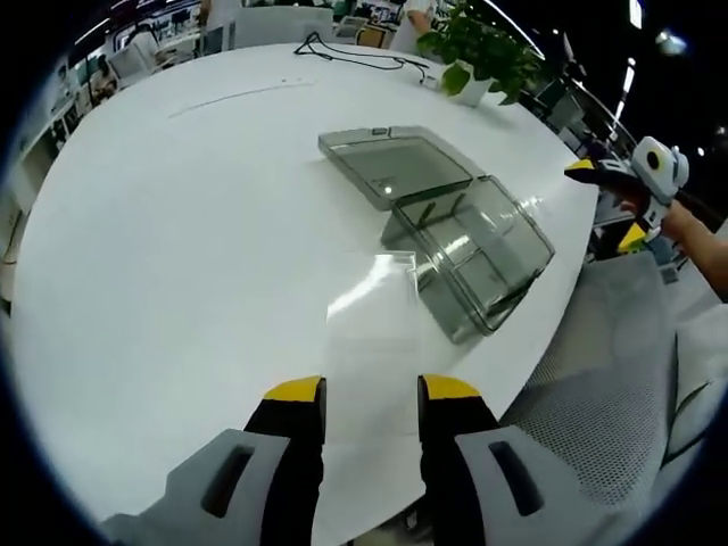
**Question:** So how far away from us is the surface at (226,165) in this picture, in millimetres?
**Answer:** 205 millimetres

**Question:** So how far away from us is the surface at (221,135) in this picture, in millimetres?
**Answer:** 226 millimetres

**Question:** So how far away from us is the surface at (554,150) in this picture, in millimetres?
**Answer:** 708 millimetres

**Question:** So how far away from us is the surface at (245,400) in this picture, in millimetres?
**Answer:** 122 millimetres

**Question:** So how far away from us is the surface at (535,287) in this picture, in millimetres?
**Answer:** 238 millimetres

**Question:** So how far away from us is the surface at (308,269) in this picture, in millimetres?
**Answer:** 177 millimetres

